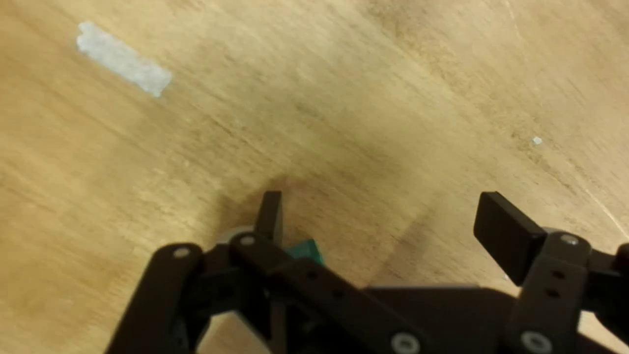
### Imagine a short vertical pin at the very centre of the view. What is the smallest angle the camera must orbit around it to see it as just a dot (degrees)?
13

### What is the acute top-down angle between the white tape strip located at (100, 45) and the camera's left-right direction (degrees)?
33

